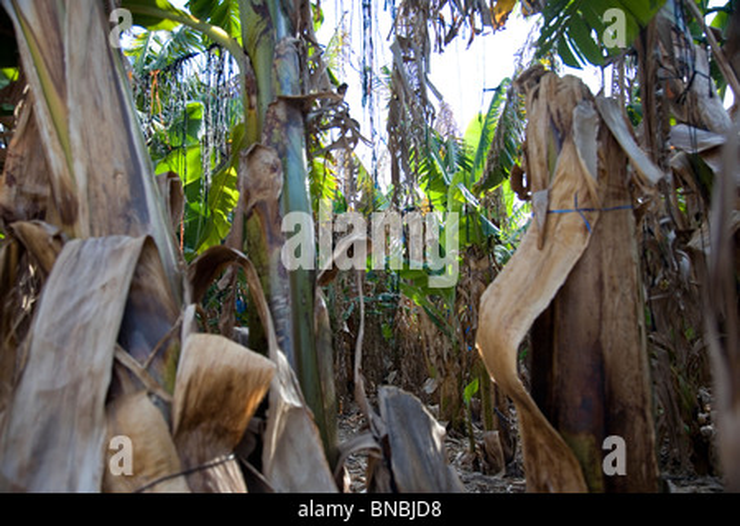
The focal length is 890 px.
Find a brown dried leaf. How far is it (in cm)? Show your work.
Pixel: (216, 406)
Edges: (206, 490), (224, 339)
Apparent size = sqrt((224 - 206)^2 + (490 - 339)^2) = 152 px
Real size: about 25.5 cm
Depth = focal length * real size / apparent size = 890 * 25.5 / 152 = 149.3 cm
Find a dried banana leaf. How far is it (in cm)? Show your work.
Pixel: (285, 392)
Edges: (219, 247), (314, 490)
Apparent size = sqrt((314 - 219)^2 + (490 - 247)^2) = 261 px
Real size: about 46.4 cm
Depth = focal length * real size / apparent size = 890 * 46.4 / 261 = 158.2 cm
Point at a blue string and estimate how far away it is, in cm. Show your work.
Pixel: (582, 211)
Edges: (548, 212), (633, 207)
Apparent size = sqrt((633 - 548)^2 + (212 - 207)^2) = 85 px
Real size: about 16.9 cm
Depth = focal length * real size / apparent size = 890 * 16.9 / 85 = 177.0 cm
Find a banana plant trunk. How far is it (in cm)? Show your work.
Pixel: (601, 347)
Edges: (601, 489), (604, 127)
Apparent size = sqrt((604 - 601)^2 + (489 - 127)^2) = 362 px
Real size: about 70.0 cm
Depth = focal length * real size / apparent size = 890 * 70.0 / 362 = 172.1 cm
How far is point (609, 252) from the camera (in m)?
1.760
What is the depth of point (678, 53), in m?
2.410
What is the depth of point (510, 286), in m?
1.762
